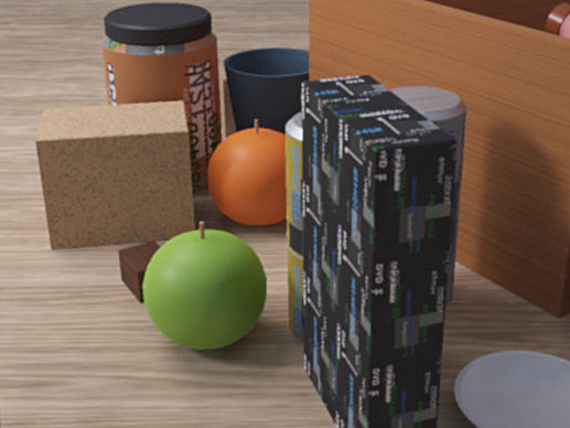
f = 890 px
depth reading for the box located at column 116, row 173 ... 61.7 cm
the point at column 480, row 3 vs the point at column 480, row 408 nearer camera ... the point at column 480, row 408
which farther the point at column 158, row 70 or the bowl located at column 534, row 400 ... the point at column 158, row 70
lens-to-point at column 93, row 45 distance ... 112.0 cm
which nearer the point at column 374, row 423 or the point at column 169, row 142 ... the point at column 374, row 423
camera depth of the point at column 137, row 314 ... 55.7 cm
